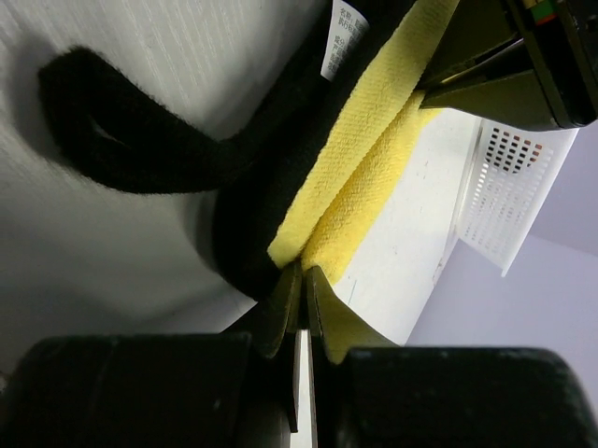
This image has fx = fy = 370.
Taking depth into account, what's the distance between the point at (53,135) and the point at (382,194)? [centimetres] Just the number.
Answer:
12.6
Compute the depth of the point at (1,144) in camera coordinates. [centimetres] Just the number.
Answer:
6.1
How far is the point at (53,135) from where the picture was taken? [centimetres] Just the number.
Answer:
6.7
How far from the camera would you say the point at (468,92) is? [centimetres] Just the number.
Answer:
13.4
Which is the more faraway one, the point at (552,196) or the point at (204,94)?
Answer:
point at (552,196)
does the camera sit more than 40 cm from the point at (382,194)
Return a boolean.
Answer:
false
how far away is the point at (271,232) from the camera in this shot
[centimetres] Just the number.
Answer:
11.5
